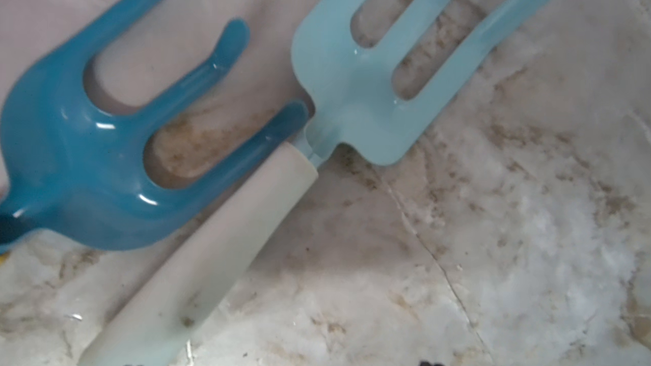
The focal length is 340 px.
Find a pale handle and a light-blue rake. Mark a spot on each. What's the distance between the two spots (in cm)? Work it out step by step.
Pale handle: pixel (205, 265), depth ~ 11.5 cm
Light-blue rake: pixel (353, 96), depth ~ 12.9 cm
Gap in the image plane ~ 7.7 cm
Depth gap = 12.9 - 11.5 = 1.4 cm
Distance = sqrt(gap in the image plane**2 + depth gap**2) = sqrt(7.7**2 + 1.4**2) = 7.8 cm
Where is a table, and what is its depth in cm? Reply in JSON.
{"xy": [544, 307], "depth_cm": 16.1}
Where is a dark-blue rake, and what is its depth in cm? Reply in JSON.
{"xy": [78, 160], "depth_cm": 11.9}
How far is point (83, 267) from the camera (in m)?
0.13
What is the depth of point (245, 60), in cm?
13.4
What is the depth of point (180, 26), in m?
0.13
